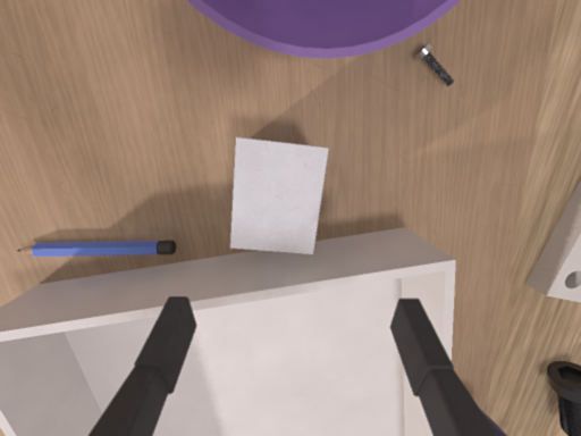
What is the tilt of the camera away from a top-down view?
~17°
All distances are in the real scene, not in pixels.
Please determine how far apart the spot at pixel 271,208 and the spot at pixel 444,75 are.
~14 cm
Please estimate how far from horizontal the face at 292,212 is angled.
~0°
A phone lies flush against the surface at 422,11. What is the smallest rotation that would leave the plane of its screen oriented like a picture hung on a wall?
~30°
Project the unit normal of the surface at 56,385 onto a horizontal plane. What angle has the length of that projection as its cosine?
~0°
